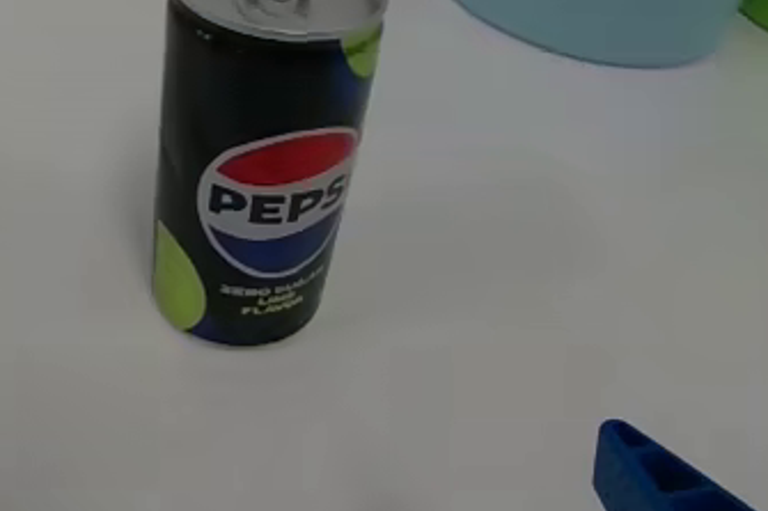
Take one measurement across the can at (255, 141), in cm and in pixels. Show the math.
Real span ≈ 4.9 cm
Endpoints: (162, 129), (353, 155)
Span in pixels = √((353 - 162)² + (155 - 129)²) = 193 px
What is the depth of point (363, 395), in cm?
24.5
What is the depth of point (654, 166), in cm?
35.9
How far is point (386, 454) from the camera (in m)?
0.23
